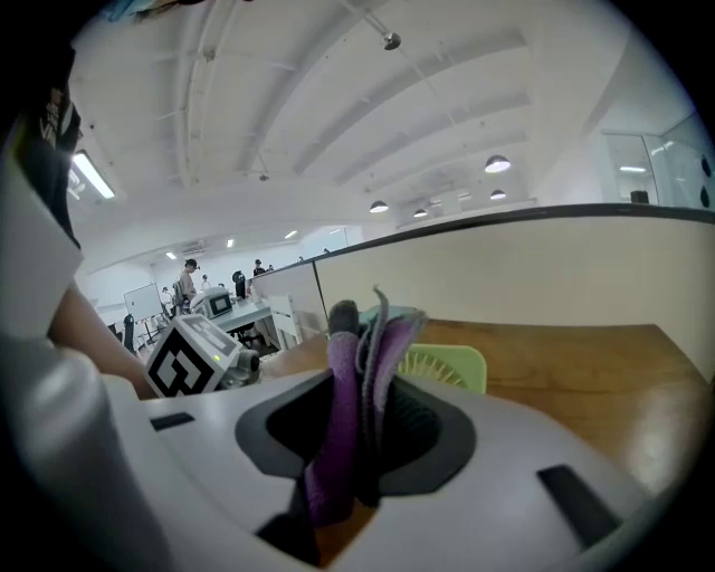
[request] Of point (421,182) and the purple cloth located at (360,369), which sits deeper in the scene?
[reply] Point (421,182).
[request] Who's farther from the camera here, point (458,350) or point (438,178)?
[reply] Point (438,178).
[request] Estimate how far from the lens point (360,137) is. Use metres.
[reply] About 3.1m.
[request] How long would a straight line from the purple cloth located at (360,369) to point (421,182) be? Use metres.
[reply] About 6.3m.
